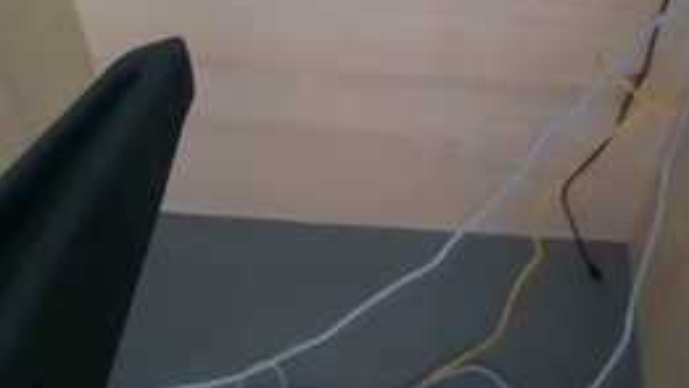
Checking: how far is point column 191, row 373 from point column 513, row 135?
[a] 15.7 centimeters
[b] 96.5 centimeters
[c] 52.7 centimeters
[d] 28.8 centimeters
c
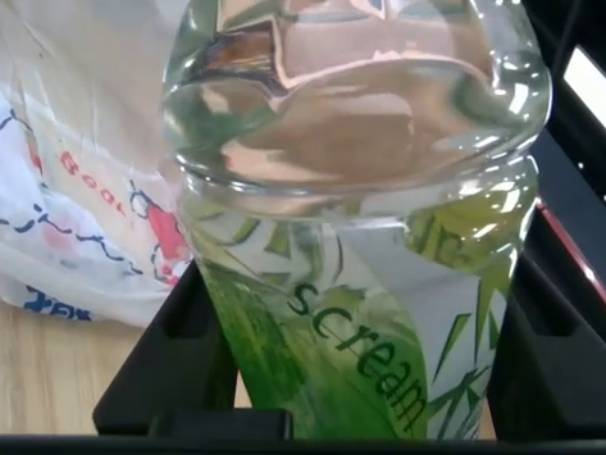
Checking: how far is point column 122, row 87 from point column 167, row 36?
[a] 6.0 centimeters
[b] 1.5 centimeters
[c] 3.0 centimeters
a
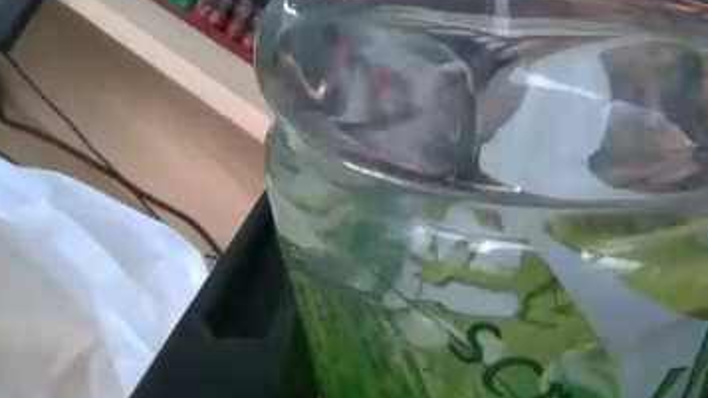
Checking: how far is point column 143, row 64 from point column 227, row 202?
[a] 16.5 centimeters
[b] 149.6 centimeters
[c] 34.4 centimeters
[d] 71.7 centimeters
a
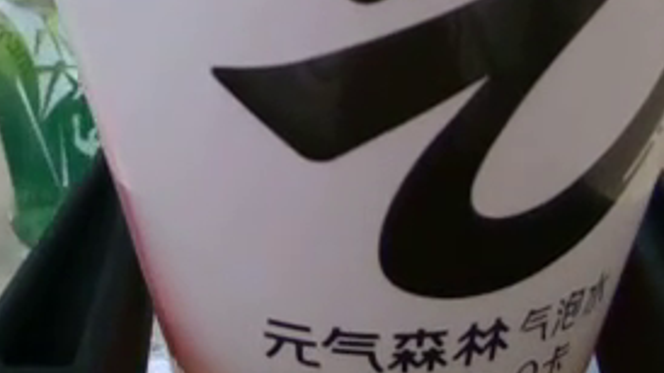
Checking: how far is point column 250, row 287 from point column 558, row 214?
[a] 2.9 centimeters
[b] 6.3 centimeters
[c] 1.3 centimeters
a
